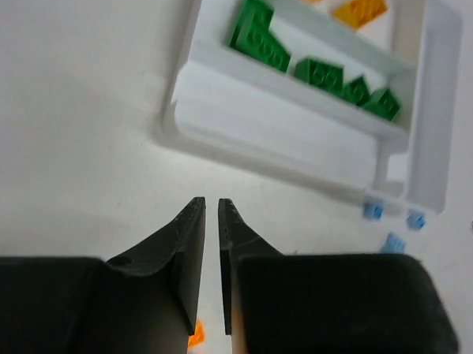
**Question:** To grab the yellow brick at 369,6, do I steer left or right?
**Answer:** right

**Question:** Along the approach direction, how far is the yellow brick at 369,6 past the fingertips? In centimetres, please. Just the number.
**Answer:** 27.3

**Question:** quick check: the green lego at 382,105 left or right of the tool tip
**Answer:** right

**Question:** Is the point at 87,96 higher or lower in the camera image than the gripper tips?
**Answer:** higher

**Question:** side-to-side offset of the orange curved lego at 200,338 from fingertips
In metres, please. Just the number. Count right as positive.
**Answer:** -0.017

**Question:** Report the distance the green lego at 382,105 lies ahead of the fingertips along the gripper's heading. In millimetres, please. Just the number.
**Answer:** 190

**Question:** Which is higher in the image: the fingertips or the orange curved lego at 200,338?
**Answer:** the fingertips

